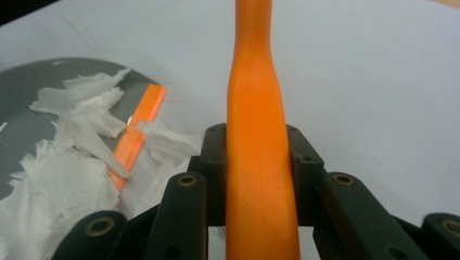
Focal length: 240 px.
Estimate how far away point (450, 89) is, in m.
0.192
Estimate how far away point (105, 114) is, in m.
0.208
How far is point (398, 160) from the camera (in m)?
0.165
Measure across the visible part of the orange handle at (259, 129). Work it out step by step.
True span ≈ 2.2 cm
Edges: (227, 130), (286, 129)
Span in the image = √((286 - 227)² + (130 - 129)²) = 59 px
